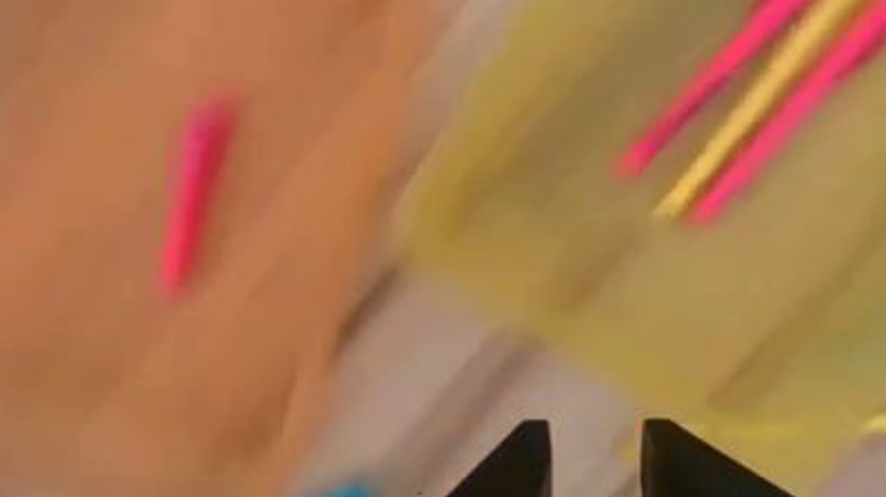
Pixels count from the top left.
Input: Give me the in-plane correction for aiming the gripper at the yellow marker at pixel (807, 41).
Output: Correction is 10.2 centimetres to the right and 6.8 centimetres up.
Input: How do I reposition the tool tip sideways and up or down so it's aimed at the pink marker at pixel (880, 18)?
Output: Needs 13.1 centimetres to the right and 7.7 centimetres up to point at the pink marker at pixel (880, 18).
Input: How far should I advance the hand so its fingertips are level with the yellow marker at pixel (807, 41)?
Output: Looks like 22.4 centimetres.
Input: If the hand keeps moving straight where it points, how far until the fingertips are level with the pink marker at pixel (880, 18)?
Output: The pink marker at pixel (880, 18) is 22.3 centimetres ahead.
